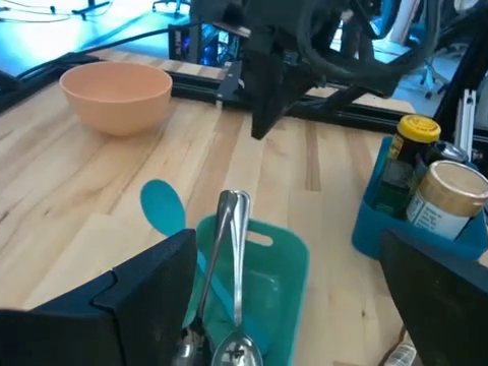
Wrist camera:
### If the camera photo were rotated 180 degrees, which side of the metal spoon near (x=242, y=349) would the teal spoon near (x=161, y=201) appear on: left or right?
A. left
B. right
B. right

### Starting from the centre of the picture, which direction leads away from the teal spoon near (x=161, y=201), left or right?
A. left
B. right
B. right

